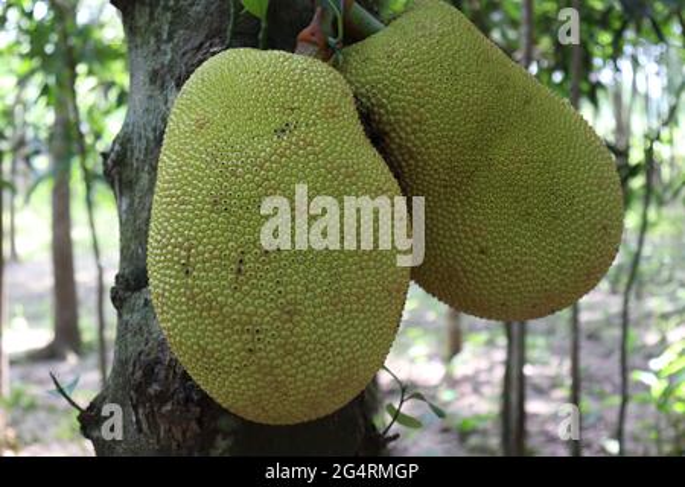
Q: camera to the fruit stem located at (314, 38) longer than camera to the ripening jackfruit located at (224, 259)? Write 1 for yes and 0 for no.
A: 1
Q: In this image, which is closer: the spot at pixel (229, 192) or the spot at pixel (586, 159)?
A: the spot at pixel (229, 192)
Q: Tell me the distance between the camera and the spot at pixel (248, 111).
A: about 112.6 cm
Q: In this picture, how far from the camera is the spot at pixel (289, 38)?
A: about 130.2 cm
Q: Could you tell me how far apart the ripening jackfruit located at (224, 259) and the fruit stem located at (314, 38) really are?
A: about 32.4 cm
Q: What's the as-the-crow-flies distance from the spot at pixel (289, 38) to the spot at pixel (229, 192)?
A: about 29.8 cm
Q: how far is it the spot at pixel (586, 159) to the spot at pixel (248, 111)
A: about 39.5 cm
